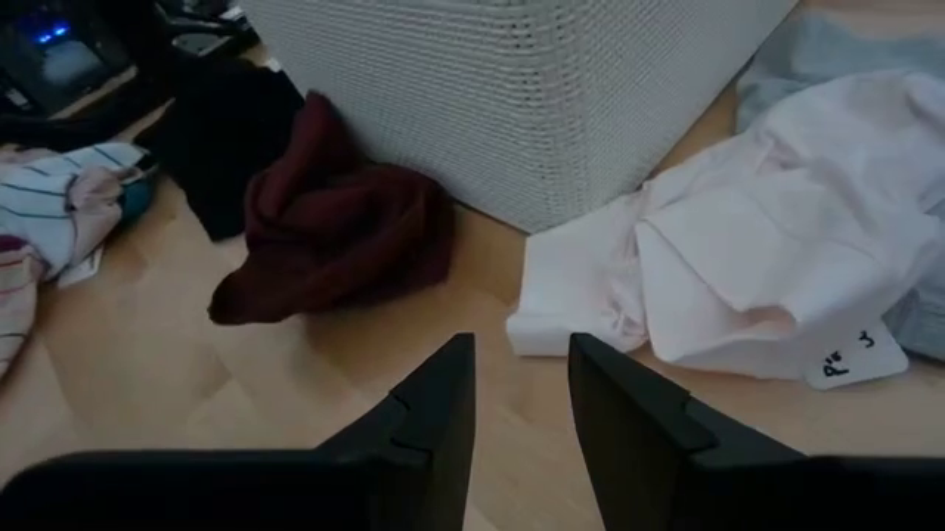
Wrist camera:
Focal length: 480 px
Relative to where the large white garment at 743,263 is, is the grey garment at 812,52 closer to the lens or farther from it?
farther

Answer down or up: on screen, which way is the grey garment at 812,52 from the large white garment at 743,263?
up

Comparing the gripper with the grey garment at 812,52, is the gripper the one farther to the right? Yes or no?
No

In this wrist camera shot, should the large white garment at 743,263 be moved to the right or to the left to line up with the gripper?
left

